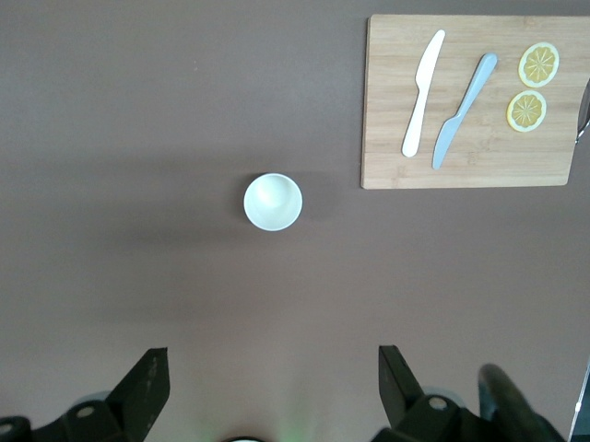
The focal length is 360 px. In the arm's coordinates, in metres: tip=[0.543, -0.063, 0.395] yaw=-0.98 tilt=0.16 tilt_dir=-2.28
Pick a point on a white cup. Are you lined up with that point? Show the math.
White cup: pixel (273, 200)
Going straight down, the gripper lands at: (275, 194)
Gap right in the picture: about -0.004 m
Gap up in the picture: about -0.009 m
Picture right, in the arm's axes = (cos(yaw), sin(yaw)) = (cos(-0.98), sin(-0.98)) = (0.557, -0.830)
Picture up, in the arm's axes = (-sin(yaw), cos(yaw)) = (0.830, 0.557)
Move = gap right * picture right + gap up * picture up = -0.004 * (0.557, -0.830) + (-0.009) * (0.830, 0.557) = (-0.010, -0.002) m
Target = tip + move = (0.543, -0.063) + (-0.010, -0.002) = (0.533, -0.065) m
Distance to move = sqrt((-0.010)^2 + (-0.002)^2) = 0.010 m
Lined up (within 0.02 m)? 0.010 < 0.02, so yes
